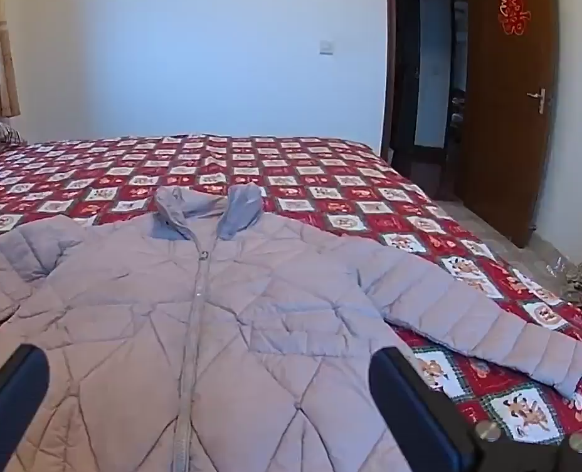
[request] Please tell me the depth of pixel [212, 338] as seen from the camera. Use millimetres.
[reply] 406 mm
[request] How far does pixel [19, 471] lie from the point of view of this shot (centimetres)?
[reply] 22 cm
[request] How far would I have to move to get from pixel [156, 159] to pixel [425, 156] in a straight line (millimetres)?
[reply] 3604 mm
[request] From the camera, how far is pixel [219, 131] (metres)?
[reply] 2.40 m
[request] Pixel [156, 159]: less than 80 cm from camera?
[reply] No
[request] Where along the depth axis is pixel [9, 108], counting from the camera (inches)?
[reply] 67 in
